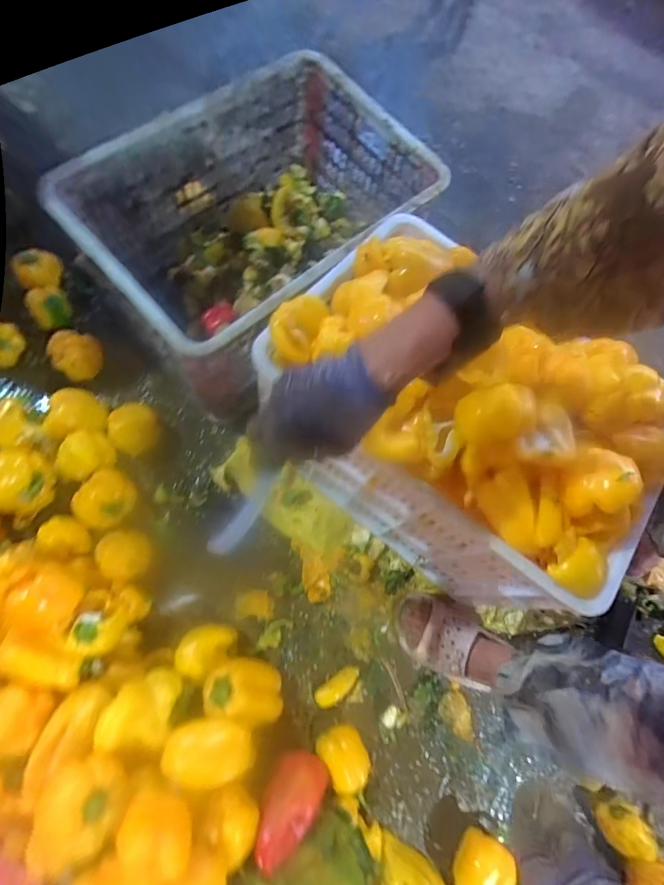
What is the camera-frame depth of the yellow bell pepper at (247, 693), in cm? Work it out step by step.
Edges: (202, 693), (281, 693)
Actual size across the line of sight ≈ 11.6 cm
Size in pixels = 281 - 202 = 79 px
Focal length ≈ 420 px
Distance from the camera = focal length * actual size / size in pixels = 420 * 11.6 / 79 = 61.7 cm
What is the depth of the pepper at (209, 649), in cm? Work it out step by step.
Edges: (229, 626), (180, 675)
Actual size across the line of sight ≈ 10.4 cm
Size in pixels = sqrt((229 - 180)^2 + (675 - 626)^2) = 69 px
Distance from the camera = focal length * actual size / size in pixels = 420 * 10.4 / 69 = 63.3 cm
